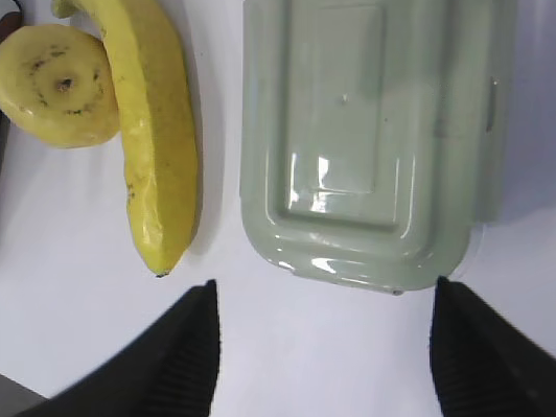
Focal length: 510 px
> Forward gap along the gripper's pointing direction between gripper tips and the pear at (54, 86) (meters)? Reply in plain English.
The approach depth from the fingertips to the pear at (54, 86) is about 0.182 m.
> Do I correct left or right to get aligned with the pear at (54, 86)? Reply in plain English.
For alignment with the pear at (54, 86), the direction of travel is left.
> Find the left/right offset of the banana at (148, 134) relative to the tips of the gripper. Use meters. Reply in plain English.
The side-to-side move that centers the gripper on the banana at (148, 134) is 0.089 m left.
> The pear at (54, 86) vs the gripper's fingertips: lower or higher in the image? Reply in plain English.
In the image, the pear at (54, 86) appears higher than the gripper's fingertips.
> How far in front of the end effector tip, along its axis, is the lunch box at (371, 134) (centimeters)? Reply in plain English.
Looking down the gripper's axis, the fingertips are behind the lunch box at (371, 134) by 8.3 cm.
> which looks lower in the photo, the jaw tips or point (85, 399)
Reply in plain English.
In the photo, point (85, 399) appears lower than the jaw tips.
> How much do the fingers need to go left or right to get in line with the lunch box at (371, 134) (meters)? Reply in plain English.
The side offset from the fingertips to the lunch box at (371, 134) works out to 0.020 m right.
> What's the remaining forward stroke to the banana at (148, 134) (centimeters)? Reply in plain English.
In the gripper's forward direction, the gap from the tips to the banana at (148, 134) measures 16.7 cm.
